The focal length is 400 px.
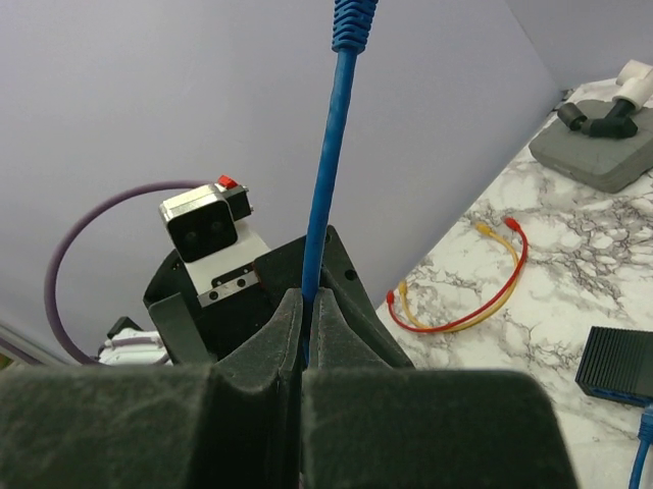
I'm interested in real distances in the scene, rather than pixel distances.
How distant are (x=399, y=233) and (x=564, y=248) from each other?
1.050ft

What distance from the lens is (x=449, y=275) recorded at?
68.2cm

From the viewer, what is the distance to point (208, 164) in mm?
675

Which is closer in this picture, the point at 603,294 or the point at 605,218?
the point at 603,294

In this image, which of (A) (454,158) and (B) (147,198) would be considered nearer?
(B) (147,198)

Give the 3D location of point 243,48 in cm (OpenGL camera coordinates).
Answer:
(-14.1, 32.6, -65.3)

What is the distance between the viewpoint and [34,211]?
61.6cm

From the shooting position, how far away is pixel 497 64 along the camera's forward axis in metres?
0.797

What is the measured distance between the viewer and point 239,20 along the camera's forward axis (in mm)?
643

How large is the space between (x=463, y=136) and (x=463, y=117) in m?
0.036

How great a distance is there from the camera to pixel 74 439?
0.031m

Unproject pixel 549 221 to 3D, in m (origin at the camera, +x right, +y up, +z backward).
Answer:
(0.331, 0.038, -0.598)

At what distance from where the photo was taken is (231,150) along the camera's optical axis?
681 millimetres

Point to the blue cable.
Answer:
[324, 204]

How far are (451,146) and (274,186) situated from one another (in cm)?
36.5

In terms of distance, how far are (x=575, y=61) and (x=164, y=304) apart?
2.881 feet

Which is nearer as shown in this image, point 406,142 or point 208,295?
point 208,295

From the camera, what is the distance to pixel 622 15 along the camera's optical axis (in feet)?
2.094
